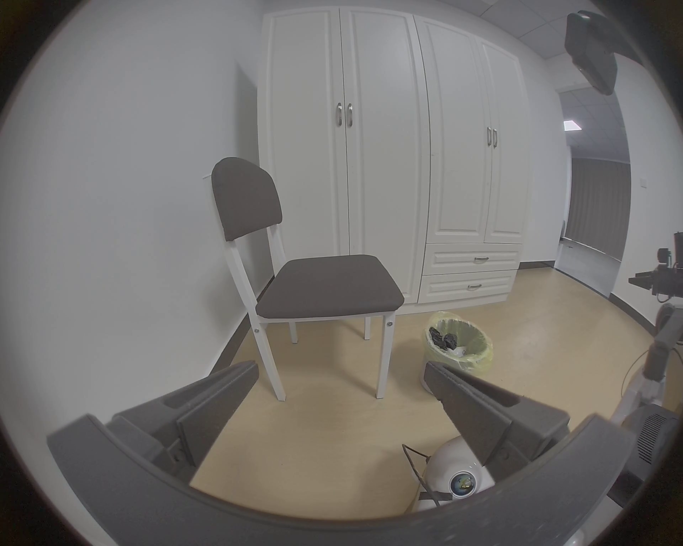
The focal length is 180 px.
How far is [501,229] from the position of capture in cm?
88.3

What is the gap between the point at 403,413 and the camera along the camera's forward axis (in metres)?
0.534

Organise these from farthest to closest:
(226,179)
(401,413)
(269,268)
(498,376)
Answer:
1. (269,268)
2. (498,376)
3. (401,413)
4. (226,179)

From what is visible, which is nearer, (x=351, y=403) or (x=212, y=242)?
(x=351, y=403)

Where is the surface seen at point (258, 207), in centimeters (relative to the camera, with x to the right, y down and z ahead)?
(-23.9, -19.1, 49.3)

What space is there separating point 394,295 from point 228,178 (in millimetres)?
480

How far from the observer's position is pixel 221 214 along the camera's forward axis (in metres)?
0.337

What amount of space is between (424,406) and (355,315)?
1.586 feet

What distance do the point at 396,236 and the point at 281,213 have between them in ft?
1.805

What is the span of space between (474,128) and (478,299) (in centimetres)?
104.2

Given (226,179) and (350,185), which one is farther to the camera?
(350,185)

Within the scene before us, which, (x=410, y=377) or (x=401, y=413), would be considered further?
(x=410, y=377)

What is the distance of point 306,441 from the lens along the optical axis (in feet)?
1.495

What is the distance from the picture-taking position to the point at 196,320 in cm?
58.4

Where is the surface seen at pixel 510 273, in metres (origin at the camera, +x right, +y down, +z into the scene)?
(1.176, -0.002, 1.000)

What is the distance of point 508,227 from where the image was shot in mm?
877

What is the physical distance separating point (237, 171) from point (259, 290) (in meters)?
0.905

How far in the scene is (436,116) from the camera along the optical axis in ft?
2.135

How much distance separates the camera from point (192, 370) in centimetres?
51.0

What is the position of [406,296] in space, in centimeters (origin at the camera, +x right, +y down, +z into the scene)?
(37.7, 13.6, 103.0)

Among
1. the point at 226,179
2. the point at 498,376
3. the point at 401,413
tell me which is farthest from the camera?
the point at 498,376

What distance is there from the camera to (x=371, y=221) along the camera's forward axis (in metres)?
0.854

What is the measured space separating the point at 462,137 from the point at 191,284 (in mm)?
1378
